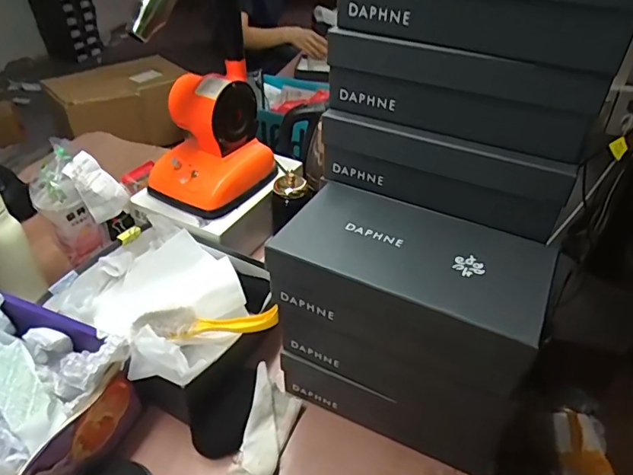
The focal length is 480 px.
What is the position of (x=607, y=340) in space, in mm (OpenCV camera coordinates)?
(699, 248, 1141)

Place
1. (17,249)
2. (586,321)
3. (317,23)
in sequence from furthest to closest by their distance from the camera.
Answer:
(317,23) > (586,321) > (17,249)

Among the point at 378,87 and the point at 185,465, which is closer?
the point at 378,87

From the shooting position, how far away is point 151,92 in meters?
1.658

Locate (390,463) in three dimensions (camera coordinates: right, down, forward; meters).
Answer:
(0.101, 0.307, 0.644)

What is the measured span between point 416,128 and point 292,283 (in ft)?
0.768

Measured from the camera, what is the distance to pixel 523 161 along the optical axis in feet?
1.694

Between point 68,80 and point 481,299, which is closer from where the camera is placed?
point 481,299

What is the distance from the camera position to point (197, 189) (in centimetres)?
84.8

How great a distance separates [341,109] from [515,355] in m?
0.344

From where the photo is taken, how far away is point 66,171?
753mm

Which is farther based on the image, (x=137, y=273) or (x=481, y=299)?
(x=137, y=273)

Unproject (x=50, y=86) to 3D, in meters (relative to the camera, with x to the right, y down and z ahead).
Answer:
(-0.905, -0.514, 1.617)

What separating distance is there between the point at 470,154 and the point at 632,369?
3.193 feet

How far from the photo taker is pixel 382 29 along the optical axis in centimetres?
51.8

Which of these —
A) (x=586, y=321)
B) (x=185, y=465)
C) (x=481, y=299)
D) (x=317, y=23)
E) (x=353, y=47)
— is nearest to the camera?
(x=481, y=299)

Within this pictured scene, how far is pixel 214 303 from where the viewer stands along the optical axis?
79.5 centimetres

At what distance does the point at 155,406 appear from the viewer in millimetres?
685

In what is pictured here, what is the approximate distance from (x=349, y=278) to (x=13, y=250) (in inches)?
22.62

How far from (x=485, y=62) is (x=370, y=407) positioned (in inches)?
17.68

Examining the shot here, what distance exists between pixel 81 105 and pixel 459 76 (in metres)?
1.400

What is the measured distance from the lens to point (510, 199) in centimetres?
53.4

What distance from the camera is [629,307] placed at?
108.3 cm
